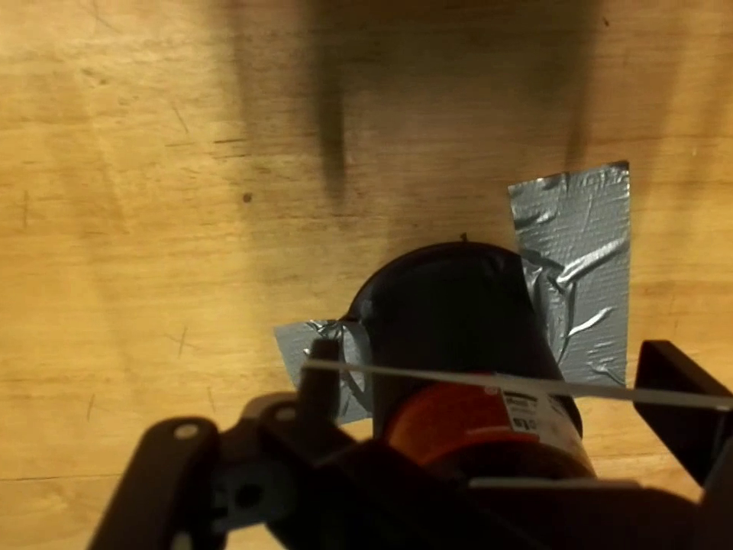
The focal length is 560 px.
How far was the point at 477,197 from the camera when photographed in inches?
9.16

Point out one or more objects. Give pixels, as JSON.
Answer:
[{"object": "rubber band", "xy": [526, 383]}]

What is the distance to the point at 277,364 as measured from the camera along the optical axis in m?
0.28

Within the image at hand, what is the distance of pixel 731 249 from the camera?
0.804 feet

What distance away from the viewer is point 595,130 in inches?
8.57

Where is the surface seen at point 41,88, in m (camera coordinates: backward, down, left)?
(-0.211, -0.069, 0.120)

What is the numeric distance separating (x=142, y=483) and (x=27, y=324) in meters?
0.21

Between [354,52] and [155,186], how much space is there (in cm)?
9.7

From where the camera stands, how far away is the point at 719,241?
0.24m

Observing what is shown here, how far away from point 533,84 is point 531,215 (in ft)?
0.18

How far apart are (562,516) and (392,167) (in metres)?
0.16

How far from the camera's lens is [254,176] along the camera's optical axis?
22.8cm

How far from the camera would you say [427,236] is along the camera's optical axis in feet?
0.80

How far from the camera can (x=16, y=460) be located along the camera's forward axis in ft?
1.03

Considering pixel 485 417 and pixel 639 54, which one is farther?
pixel 639 54

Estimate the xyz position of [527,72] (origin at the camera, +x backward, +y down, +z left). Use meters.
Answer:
(-0.206, -0.075, -0.060)

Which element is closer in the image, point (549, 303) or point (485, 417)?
point (485, 417)

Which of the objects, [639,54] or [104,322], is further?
[104,322]
